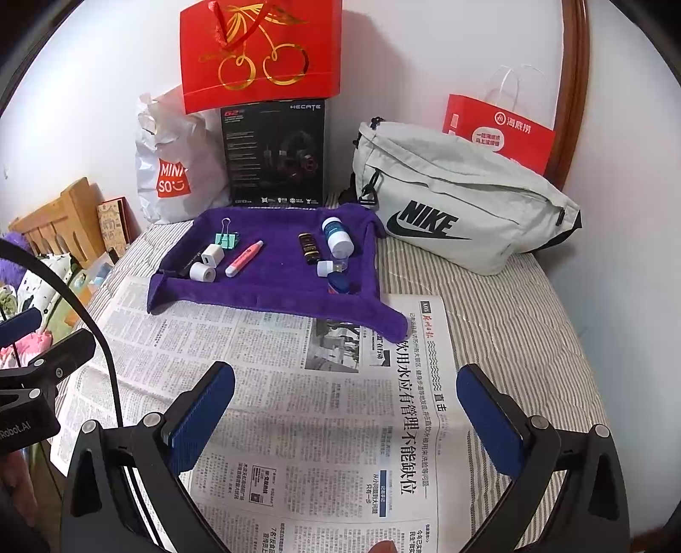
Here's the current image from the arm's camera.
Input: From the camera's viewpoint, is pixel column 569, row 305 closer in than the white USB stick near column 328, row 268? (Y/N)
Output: N
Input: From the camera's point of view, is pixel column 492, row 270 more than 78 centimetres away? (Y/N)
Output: N
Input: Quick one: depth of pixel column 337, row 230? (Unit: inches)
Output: 16.2 inches.
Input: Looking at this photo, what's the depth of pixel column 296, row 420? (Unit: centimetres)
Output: Looks like 23.5 centimetres.
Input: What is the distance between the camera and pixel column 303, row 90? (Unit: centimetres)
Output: The camera is 35.4 centimetres from pixel column 303, row 90.
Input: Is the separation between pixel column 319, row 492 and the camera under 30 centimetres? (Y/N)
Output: Y
